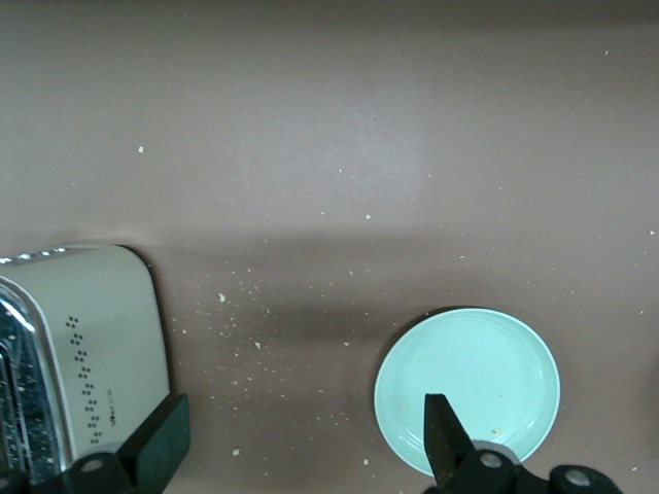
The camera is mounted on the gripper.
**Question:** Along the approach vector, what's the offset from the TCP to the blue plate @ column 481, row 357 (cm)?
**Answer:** Looks like 27.1 centimetres.

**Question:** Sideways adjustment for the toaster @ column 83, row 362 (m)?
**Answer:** Just about 0.177 metres to the left.

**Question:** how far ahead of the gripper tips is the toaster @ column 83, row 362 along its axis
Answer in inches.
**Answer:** Around 5.1 inches forward.

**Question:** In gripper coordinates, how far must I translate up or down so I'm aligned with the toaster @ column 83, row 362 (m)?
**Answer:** The gripper's vertical error to the toaster @ column 83, row 362, expressed in its own frame, is 0.033 metres down.

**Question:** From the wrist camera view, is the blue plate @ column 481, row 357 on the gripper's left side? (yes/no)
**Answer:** no

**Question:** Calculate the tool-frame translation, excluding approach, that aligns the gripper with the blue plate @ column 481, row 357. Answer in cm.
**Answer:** The gripper should go 17.5 centimetres to the right and 7.9 centimetres down.

